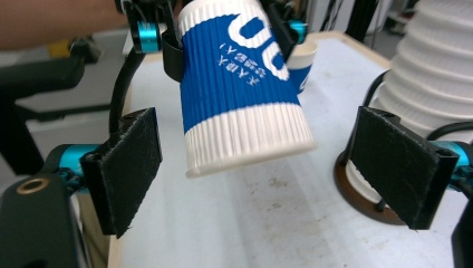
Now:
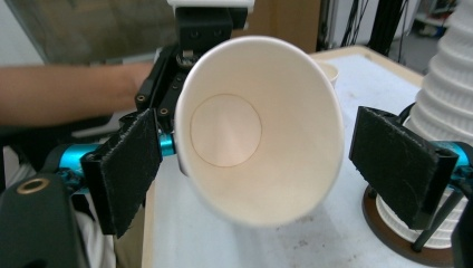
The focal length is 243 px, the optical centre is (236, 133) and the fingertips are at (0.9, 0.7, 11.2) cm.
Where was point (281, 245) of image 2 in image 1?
[255, 207]
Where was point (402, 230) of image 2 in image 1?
[367, 192]
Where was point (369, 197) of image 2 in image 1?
[340, 164]
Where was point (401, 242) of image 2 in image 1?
[366, 204]
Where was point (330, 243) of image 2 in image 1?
[302, 206]
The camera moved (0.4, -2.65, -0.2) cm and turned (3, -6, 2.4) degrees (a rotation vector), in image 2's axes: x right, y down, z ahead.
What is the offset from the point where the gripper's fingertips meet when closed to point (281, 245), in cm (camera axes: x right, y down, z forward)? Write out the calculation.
Same point in image 1: (255, 207)
Lens distortion: small
Without the rotation = (255, 207) rotated by (-3, 6, -2.4) degrees = (285, 221)
Parallax in y = 221 - 245 = -24 px
Pixels from centre = 221 - 133 = 88 px
Depth = (focal length × move down - pixels from centre × move ahead) / parallax = (243 × (-2.65) - 88 × (-0.2)) / (-24) = (-643.95 - (-17.6)) / (-24) = -626.35 / (-24) = 26.1 cm
Right of the camera = (x - centre x) × depth / focal length = (281 - 236) × 26.1 / 243 = 4.8 cm
Down from the camera = (y - centre y) × depth / focal length = (245 - 133) × 26.1 / 243 = 12.0 cm
From the fingertips = (right, down, depth) - fingertips = (4.8, 12.0, 26.1) - (0.9, 0.7, 11.2) = (3.9, 11.3, 14.9) cm
Between the fingers? no
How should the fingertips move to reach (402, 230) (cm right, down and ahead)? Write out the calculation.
Same point in image 1: (367, 192)
Lens distortion: small
Without the rotation = (367, 192) rotated by (-3, 6, -2.4) degrees = (407, 204)
Parallax in y = 204 - 230 = -26 px
Pixels from centre = 204 - 133 = 71 px
Depth = (focal length × move down - pixels from centre × move ahead) / parallax = (243 × (-2.65) - 71 × (-0.2)) / (-26) = (-643.95 - (-14.2)) / (-26) = -629.75 / (-26) = 24.2 cm
Right of the camera ≈ 16.7 cm
Down from the camera ≈ 9.8 cm
From the fingertips = (right, down, depth) - fingertips = (16.7, 9.8, 24.2) - (0.9, 0.7, 11.2) = (15.8, 9.1, 13.0) cm
Between the fingers? no
